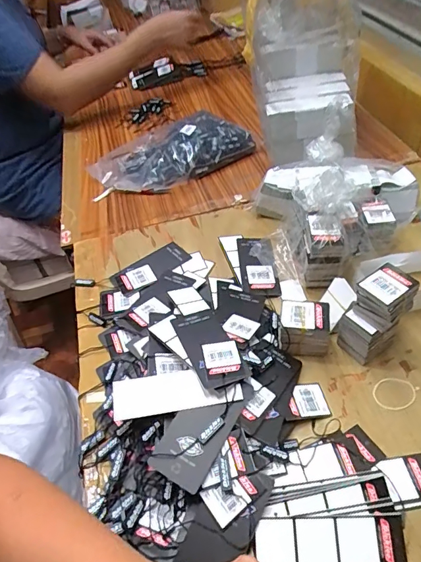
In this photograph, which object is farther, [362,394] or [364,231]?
[364,231]

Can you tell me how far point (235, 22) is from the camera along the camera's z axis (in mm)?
1198

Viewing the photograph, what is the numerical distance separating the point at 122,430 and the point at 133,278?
0.21 m

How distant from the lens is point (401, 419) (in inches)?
16.36

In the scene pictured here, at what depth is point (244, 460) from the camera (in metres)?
0.37

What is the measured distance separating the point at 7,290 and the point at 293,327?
3.611 ft

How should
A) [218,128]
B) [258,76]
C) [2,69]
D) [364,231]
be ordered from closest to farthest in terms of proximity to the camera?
1. [364,231]
2. [258,76]
3. [218,128]
4. [2,69]

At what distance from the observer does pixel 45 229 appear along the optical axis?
1136 millimetres

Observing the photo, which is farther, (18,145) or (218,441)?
(18,145)

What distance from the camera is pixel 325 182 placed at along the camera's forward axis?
1.477 feet

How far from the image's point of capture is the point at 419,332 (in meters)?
0.48

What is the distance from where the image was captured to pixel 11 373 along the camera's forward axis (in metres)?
1.02

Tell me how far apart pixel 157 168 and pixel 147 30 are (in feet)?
1.26

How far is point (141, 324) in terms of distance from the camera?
0.50m

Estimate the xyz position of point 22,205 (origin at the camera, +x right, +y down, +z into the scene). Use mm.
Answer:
(-468, -187, 1045)

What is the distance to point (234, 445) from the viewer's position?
37.5 centimetres

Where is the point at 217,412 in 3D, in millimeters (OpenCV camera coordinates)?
(6, 122, 392)

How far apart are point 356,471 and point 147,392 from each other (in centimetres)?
20.1

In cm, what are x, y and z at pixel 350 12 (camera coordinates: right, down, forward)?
(18.6, -35.5, 55.7)

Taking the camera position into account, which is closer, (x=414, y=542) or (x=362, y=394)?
(x=414, y=542)

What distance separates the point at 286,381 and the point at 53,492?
0.785 ft

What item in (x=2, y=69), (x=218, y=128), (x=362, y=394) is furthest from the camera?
(x=2, y=69)

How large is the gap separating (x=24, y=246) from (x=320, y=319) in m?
0.98
